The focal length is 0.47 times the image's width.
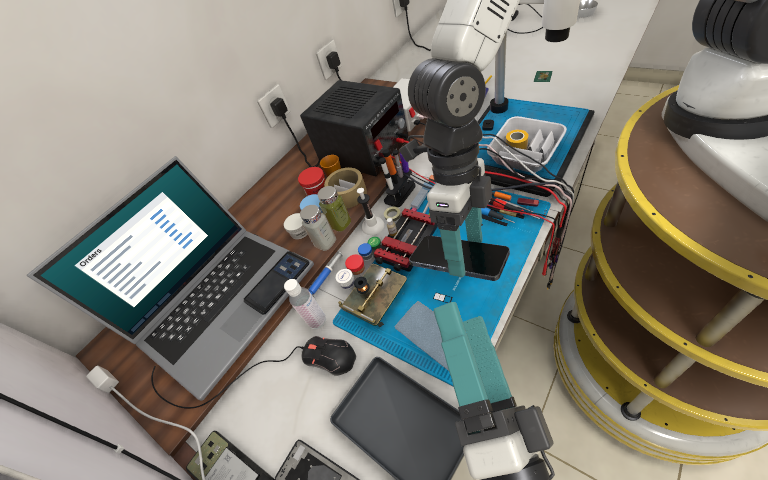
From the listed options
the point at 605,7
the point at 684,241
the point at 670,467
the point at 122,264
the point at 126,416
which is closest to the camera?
the point at 684,241

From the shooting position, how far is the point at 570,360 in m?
1.160

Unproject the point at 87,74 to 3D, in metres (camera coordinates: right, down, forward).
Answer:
(-0.533, -0.298, 0.677)

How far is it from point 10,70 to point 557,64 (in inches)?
49.84

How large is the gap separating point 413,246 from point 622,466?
993 mm

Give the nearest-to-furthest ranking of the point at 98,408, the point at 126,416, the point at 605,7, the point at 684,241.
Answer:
the point at 684,241 → the point at 98,408 → the point at 126,416 → the point at 605,7

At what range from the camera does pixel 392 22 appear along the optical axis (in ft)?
4.392

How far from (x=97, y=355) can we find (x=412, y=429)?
2.237 ft

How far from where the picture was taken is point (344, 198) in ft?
2.914

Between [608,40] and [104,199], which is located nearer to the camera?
[104,199]

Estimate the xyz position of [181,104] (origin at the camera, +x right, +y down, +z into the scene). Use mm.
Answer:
(-445, -298, 828)

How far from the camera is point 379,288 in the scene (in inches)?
29.50

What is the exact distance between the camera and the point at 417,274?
0.765 meters

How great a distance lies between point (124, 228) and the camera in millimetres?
735

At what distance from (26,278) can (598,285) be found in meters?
1.292

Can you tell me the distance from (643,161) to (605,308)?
458mm

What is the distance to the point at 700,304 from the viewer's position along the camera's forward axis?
720 mm

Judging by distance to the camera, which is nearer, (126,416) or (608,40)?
(126,416)

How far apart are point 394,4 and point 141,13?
0.864 metres

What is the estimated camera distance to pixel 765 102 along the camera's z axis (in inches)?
22.38

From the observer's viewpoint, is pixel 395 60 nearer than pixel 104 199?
No

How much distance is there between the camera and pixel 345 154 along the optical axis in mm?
960

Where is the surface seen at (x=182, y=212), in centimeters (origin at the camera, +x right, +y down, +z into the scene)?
(-43.2, -5.9, 80.7)
